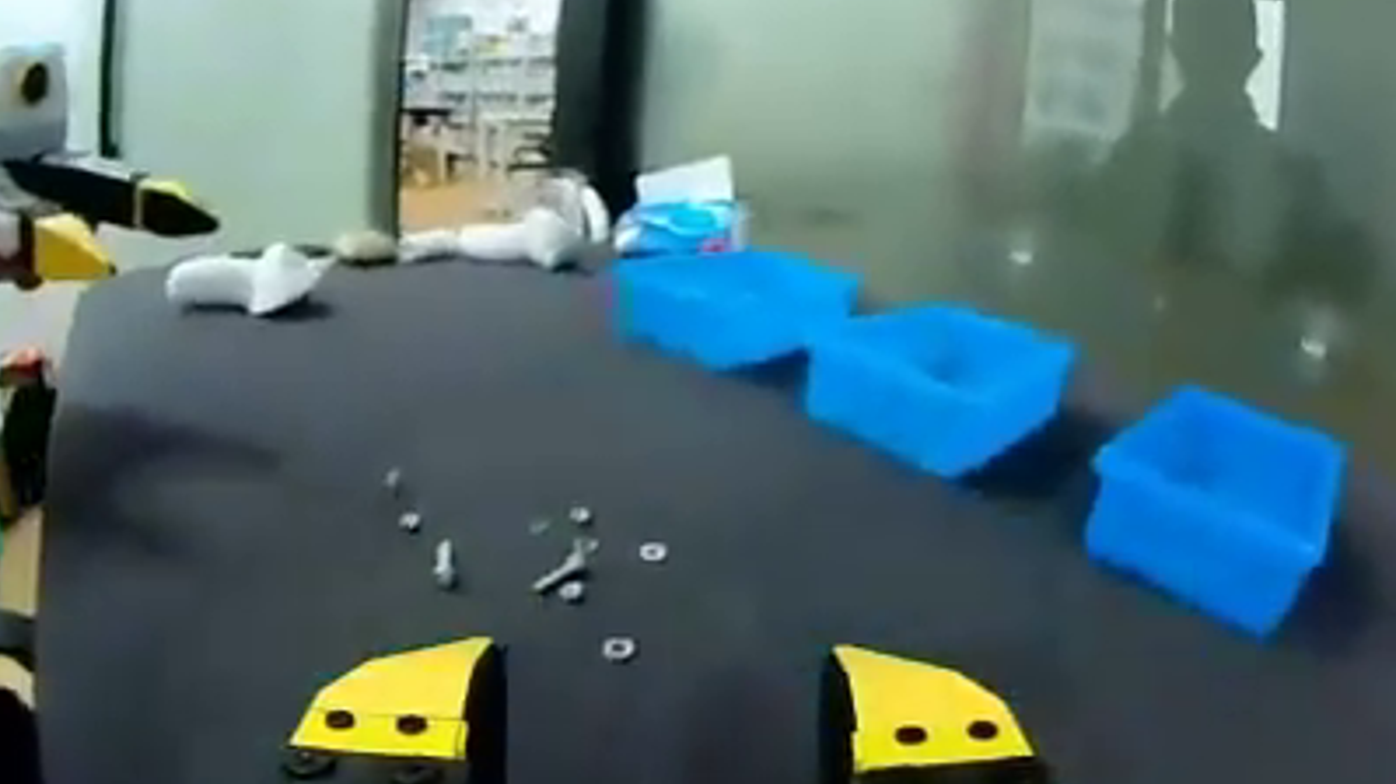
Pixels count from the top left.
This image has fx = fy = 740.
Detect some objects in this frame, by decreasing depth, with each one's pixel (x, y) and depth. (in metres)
1. blue plastic bin: [739, 309], 0.489 m
2. blue plastic bin: [946, 390], 0.359 m
3. blue plastic bin: [1215, 502], 0.243 m

